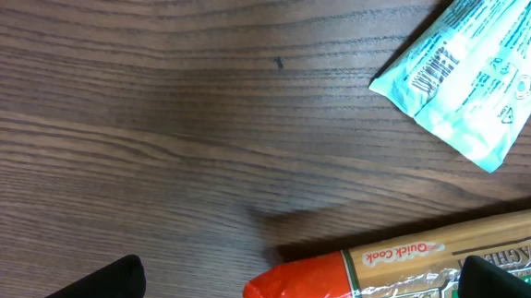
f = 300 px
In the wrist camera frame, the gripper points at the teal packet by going up.
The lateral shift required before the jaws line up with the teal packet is 4 in to the right.
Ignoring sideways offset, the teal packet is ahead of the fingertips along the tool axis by 4 in.
